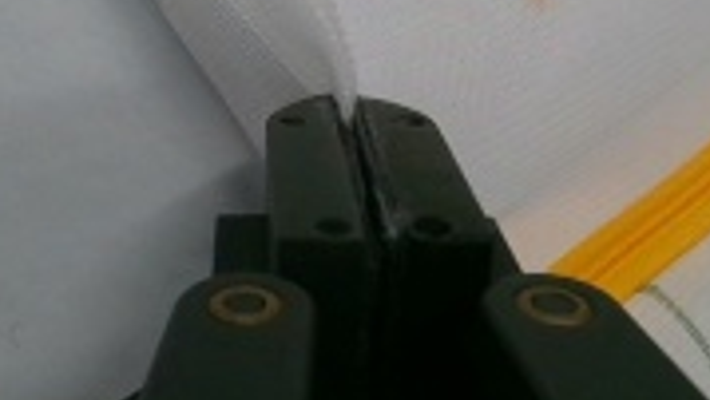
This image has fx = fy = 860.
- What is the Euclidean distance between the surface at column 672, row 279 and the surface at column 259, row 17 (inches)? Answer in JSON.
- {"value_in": 3.6}
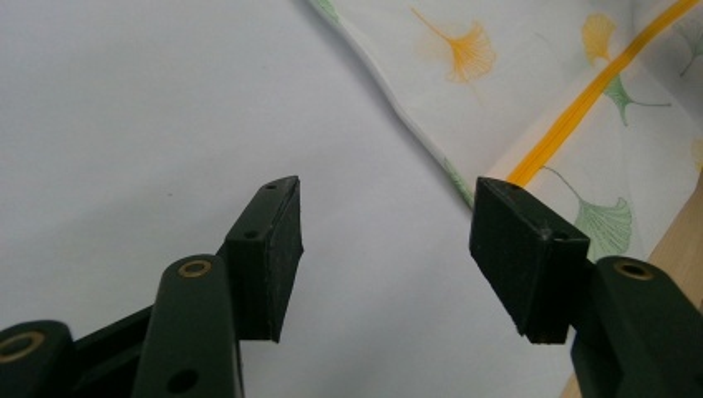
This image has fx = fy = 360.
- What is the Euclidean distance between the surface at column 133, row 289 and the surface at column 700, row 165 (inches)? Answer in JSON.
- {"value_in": 14.3}
